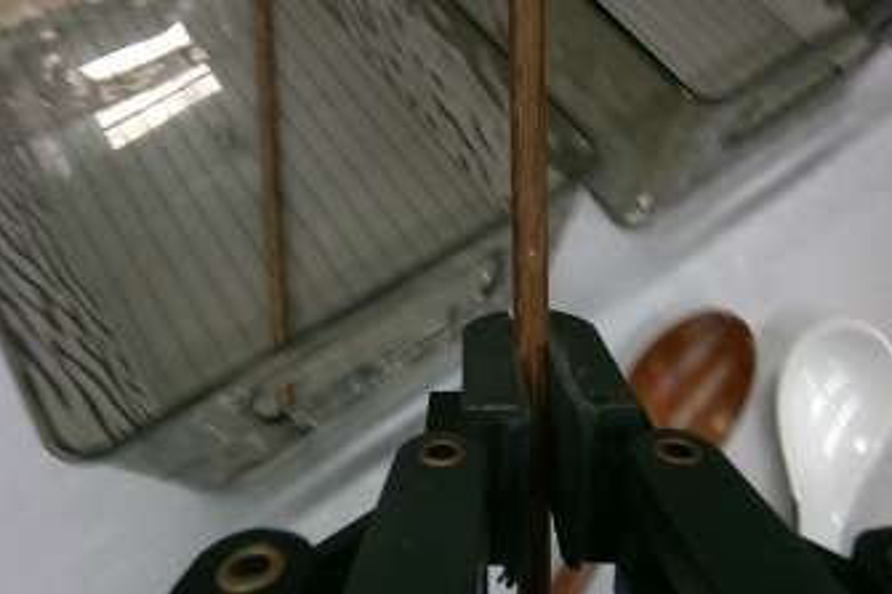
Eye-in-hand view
Q1. Relative to the white ceramic spoon located at (842, 374), is the wooden spoon located at (693, 371) on the left or the right in the image?
A1. left

Q2. Is the white ceramic spoon located at (842, 374) less than 2 in wide? (yes/no)
A2. yes

